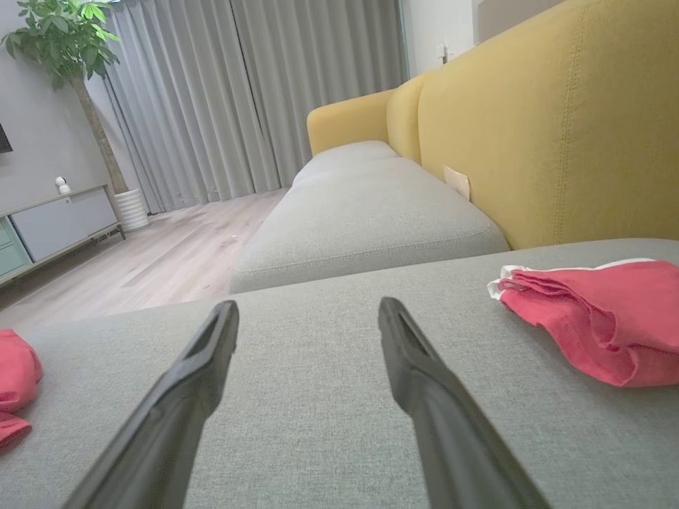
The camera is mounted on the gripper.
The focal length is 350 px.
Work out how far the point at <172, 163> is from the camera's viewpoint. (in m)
3.762 meters
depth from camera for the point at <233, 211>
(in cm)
311.0 centimeters
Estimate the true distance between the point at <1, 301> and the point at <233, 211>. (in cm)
178.4 centimeters
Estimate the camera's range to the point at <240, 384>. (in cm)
27.8 centimeters
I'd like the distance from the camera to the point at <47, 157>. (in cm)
264.2 centimeters
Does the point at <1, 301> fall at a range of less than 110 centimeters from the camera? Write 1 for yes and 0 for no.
0
